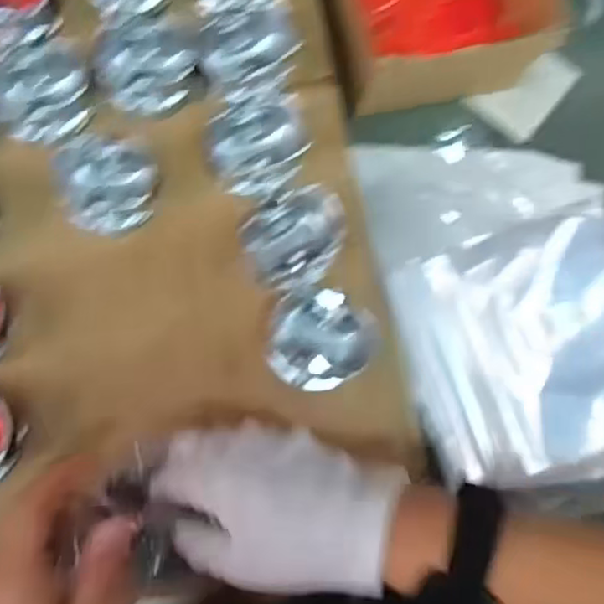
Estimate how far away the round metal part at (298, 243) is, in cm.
47.1
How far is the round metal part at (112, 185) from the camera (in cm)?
47.3
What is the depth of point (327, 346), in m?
0.451
